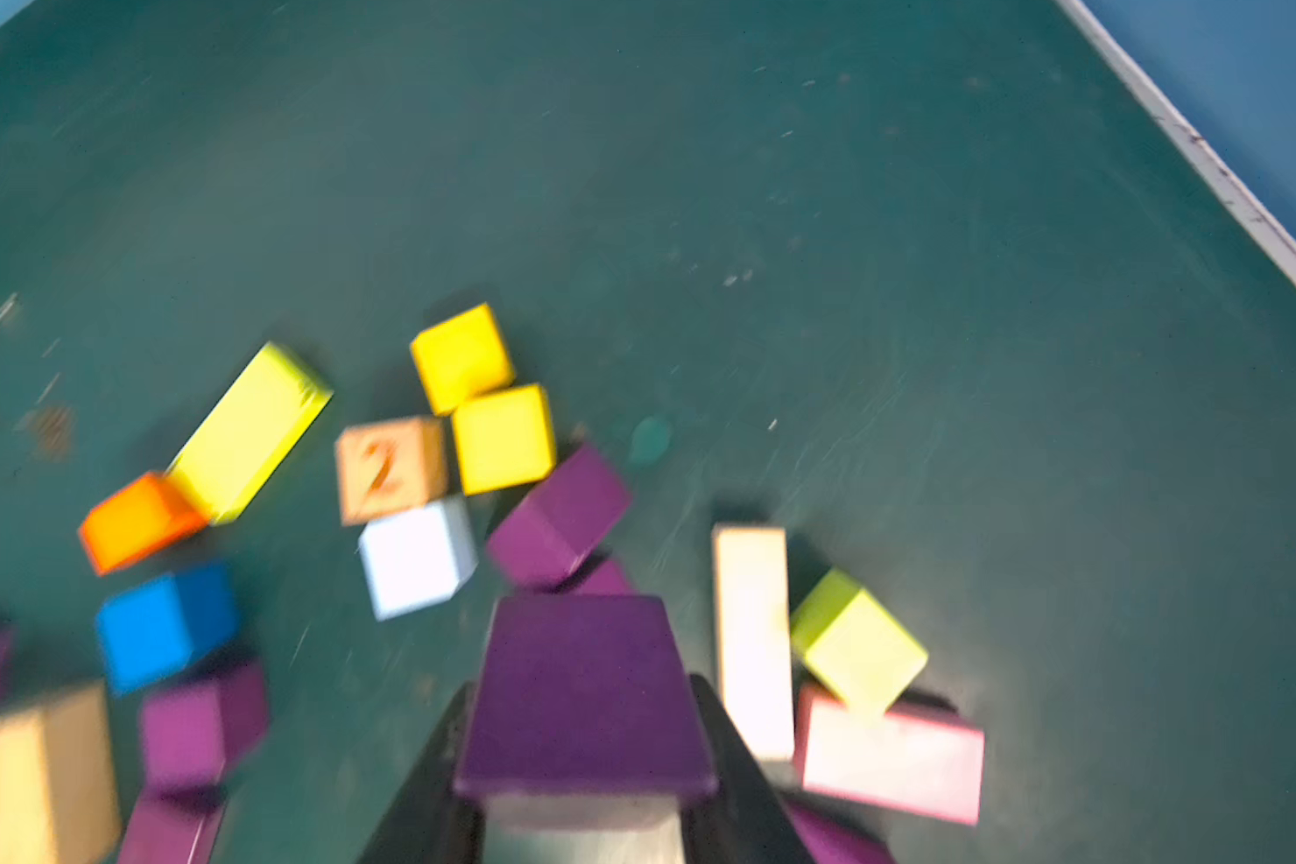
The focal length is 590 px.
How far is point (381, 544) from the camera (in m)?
0.214
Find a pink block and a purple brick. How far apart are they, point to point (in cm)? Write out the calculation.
Pink block: at (905, 762), depth ≈ 21.1 cm
Purple brick: at (567, 514), depth ≈ 21.6 cm
Difference in the image plane ≈ 14.6 cm
Depth difference = 21.6 - 21.1 = 0.5 cm
Distance = √(difference in the image plane² + depth difference²) = √(14.6² + 0.5²) = 14.6 cm
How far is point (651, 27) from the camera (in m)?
0.257
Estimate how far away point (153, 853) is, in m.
0.229
